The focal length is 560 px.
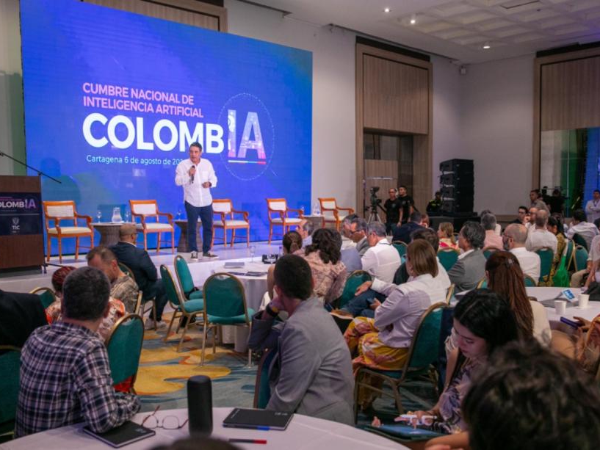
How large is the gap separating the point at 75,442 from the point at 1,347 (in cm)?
85

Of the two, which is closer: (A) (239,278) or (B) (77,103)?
(A) (239,278)

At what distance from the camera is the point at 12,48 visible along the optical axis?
9133mm

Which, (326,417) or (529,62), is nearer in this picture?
(326,417)

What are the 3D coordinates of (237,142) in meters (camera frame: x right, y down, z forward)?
(-1.27, -1.68, 11.55)

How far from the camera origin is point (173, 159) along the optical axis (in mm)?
10553

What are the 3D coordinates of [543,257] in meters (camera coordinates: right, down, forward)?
(2.85, 0.38, 6.49)

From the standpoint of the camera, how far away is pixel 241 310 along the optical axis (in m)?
5.15

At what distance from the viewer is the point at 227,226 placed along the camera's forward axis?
1035 cm

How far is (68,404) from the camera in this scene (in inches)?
77.4

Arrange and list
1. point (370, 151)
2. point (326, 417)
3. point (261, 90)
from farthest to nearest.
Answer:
point (370, 151)
point (261, 90)
point (326, 417)

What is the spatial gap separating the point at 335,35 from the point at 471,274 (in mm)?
10569

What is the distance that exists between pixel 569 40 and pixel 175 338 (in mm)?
13673

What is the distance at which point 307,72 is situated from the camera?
12.7 meters

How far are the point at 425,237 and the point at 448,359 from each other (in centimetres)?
294

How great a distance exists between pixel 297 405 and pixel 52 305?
206 cm

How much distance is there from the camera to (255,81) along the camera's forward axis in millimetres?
11752

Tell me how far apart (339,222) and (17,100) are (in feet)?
21.4

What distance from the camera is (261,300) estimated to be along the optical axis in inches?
222

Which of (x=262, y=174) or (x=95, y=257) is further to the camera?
(x=262, y=174)

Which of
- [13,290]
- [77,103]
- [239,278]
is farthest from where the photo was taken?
[77,103]

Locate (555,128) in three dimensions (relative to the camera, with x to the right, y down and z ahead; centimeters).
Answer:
(725, -273, 1570)

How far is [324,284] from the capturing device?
452cm
